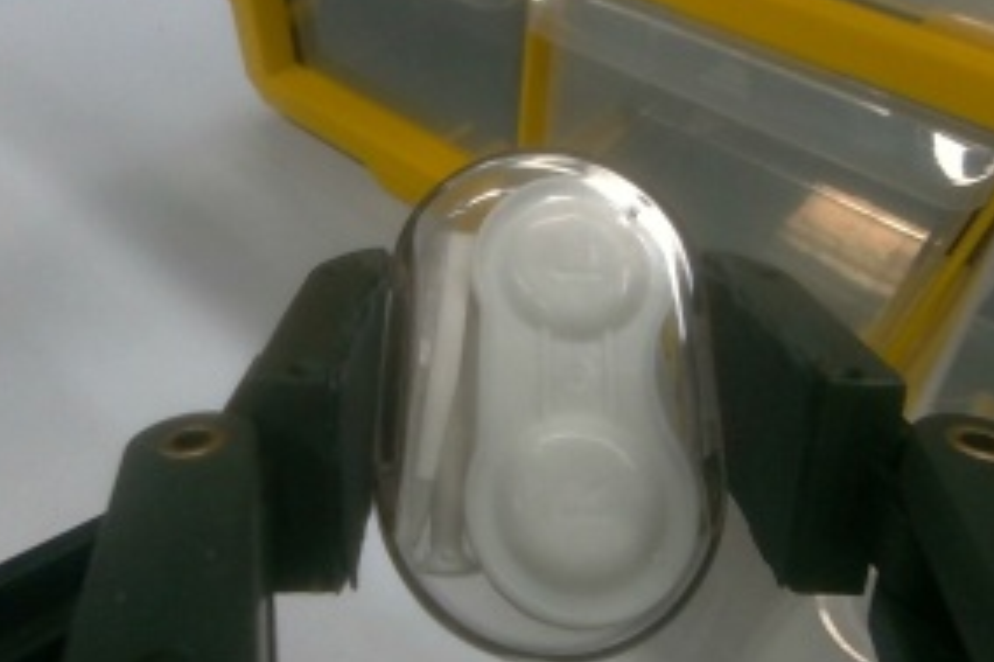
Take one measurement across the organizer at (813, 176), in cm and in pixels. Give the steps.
True span ≈ 11.1 cm
Opposite edges: (551, 89), (950, 240)
Apparent span = √((950 - 551)² + (240 - 89)²) = 427 px
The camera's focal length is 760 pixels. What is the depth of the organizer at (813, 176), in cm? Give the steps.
Distance from the camera = focal length × true span / apparent span = 760 × 11.1 / 427 = 19.8 cm
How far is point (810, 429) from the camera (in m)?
0.070
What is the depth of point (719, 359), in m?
0.086
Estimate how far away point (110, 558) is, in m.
0.051
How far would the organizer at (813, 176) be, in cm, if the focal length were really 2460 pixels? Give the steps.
Distance from the camera = focal length × true span / apparent span = 2460 × 11.1 / 427 = 63.9 cm
